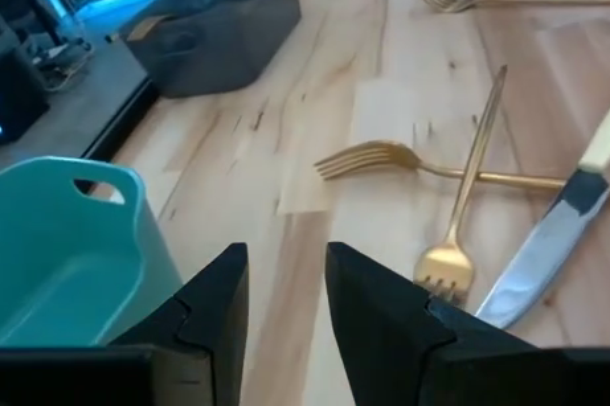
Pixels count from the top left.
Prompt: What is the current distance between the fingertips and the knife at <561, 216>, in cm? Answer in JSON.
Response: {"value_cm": 14.6}

